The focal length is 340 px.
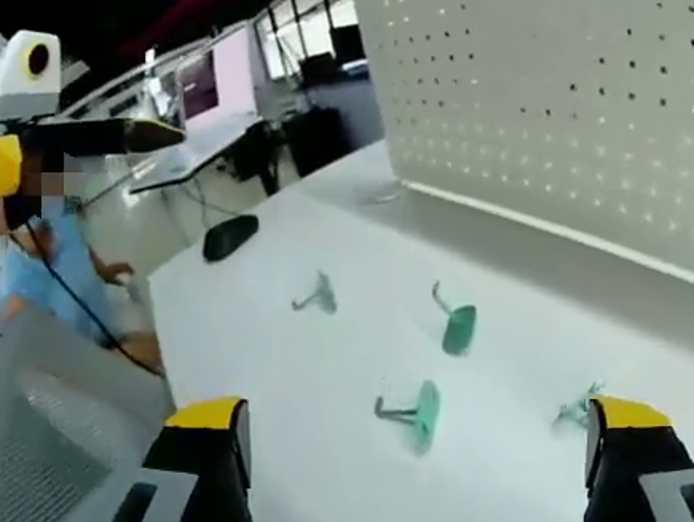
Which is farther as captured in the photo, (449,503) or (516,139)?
(516,139)

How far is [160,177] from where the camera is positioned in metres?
0.639

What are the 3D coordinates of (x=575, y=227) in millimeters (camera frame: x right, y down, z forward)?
(220, -32, 273)

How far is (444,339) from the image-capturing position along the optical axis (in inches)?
9.66

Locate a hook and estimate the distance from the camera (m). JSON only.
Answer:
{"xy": [425, 419], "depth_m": 0.188}

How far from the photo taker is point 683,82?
0.117 metres

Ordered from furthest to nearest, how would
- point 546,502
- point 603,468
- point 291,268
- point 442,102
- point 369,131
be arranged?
1. point 369,131
2. point 291,268
3. point 442,102
4. point 546,502
5. point 603,468

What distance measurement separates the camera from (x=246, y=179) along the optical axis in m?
3.547

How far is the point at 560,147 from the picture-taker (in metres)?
0.241

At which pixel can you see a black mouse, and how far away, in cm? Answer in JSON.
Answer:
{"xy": [232, 235], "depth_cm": 47.5}

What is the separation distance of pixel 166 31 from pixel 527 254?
867 millimetres

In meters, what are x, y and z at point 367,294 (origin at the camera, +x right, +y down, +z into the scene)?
(0.019, 0.031, 0.316)

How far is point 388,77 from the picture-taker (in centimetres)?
37.3

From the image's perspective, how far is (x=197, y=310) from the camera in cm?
38.5

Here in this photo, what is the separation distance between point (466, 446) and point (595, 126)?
0.259 metres

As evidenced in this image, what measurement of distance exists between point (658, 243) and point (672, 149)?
0.090 m

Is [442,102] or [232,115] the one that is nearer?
[442,102]

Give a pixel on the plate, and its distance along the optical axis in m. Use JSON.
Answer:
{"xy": [667, 90], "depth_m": 0.131}

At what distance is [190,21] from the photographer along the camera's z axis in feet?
1.877

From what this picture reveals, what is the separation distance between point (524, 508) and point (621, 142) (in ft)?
0.889
